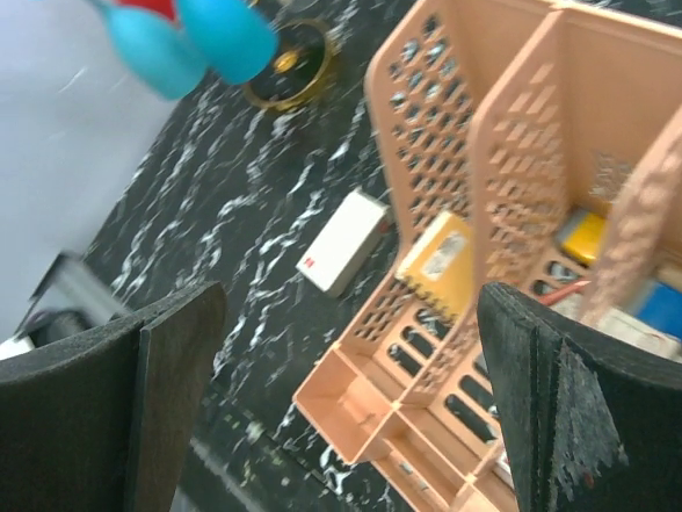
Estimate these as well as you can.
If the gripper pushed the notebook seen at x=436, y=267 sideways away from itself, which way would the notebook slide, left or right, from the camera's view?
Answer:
right
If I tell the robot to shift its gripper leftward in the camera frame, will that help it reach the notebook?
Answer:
no
